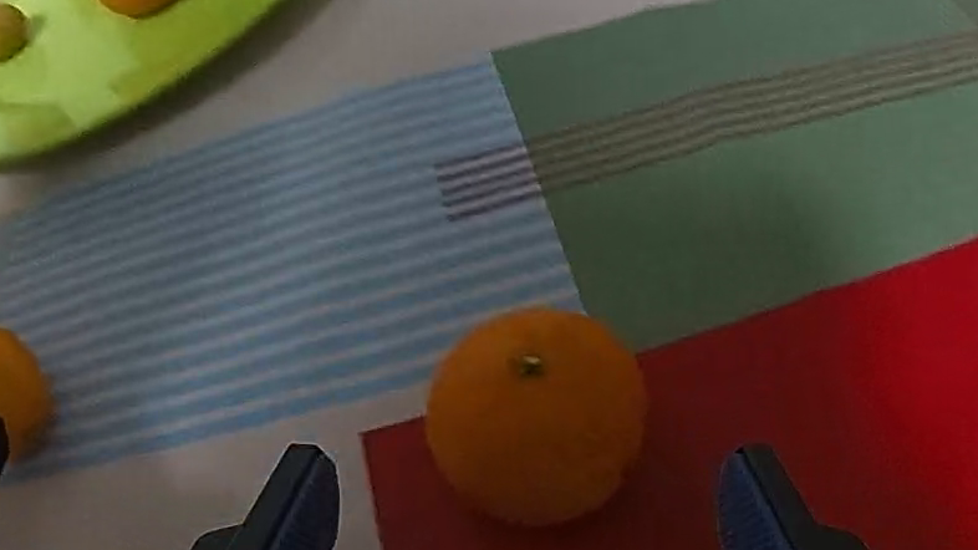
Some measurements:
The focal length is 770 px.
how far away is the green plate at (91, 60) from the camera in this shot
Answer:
The green plate at (91, 60) sits about 25.3 cm away.
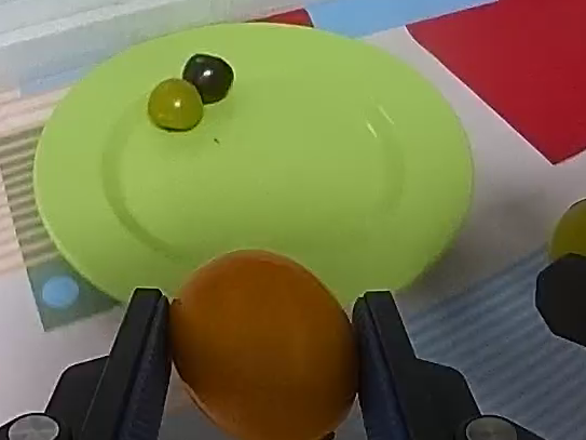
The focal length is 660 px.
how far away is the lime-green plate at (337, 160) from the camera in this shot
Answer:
The lime-green plate at (337, 160) sits about 34.3 cm away.
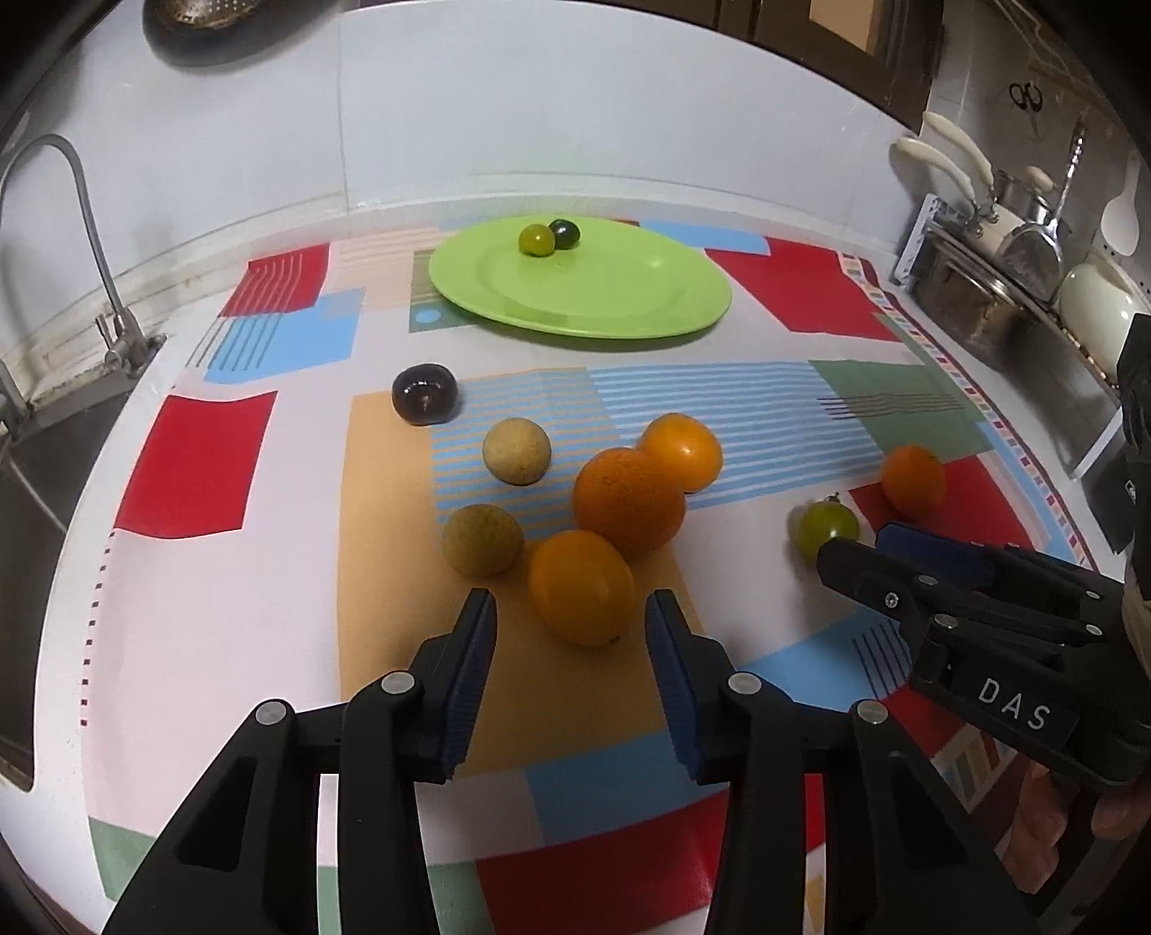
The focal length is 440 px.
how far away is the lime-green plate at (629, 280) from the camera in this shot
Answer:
The lime-green plate at (629, 280) sits about 30.6 cm away.
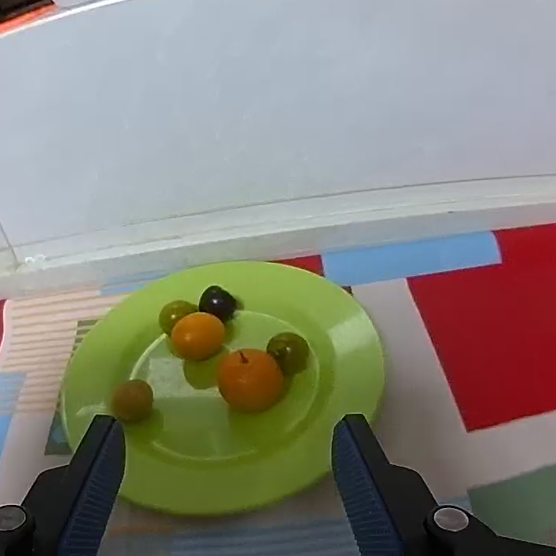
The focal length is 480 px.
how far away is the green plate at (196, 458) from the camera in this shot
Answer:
The green plate at (196, 458) sits about 28.2 cm away.
